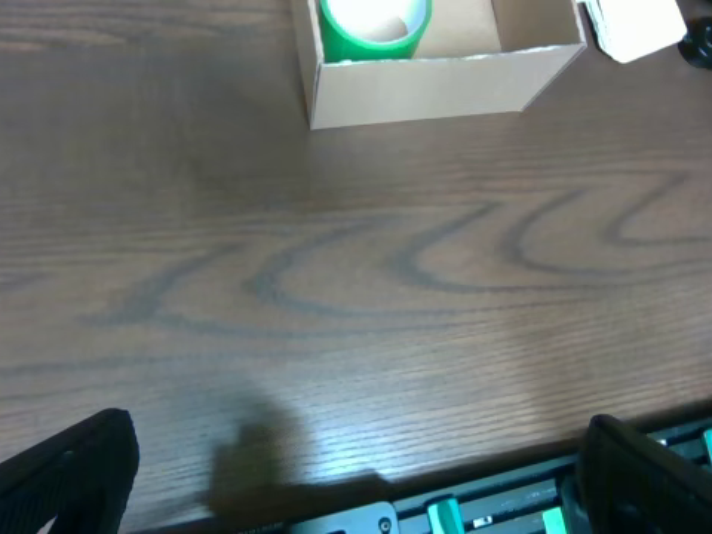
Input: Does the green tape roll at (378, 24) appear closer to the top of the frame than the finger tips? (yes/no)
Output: Yes
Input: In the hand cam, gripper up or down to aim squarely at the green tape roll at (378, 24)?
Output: Up
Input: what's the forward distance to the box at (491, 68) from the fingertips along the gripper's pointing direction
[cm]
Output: 29.3 centimeters
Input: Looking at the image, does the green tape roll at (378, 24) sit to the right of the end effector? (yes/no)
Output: Yes
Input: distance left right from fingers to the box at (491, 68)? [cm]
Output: 9.5 centimeters right
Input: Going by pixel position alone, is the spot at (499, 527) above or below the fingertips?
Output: Below
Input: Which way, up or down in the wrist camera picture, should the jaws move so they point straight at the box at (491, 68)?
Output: Up
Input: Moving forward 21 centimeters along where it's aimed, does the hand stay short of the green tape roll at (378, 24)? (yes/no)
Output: Yes
